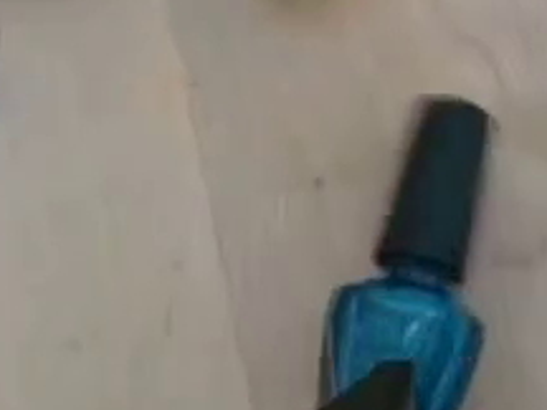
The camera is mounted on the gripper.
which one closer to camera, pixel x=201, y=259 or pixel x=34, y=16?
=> pixel x=201, y=259
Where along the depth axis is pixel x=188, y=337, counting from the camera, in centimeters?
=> about 15.3cm
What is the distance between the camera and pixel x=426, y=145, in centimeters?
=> about 14.8cm
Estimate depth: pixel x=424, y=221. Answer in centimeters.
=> about 13.9cm
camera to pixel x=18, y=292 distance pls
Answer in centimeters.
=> about 16.1cm
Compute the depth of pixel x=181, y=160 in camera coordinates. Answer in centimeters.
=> about 16.7cm
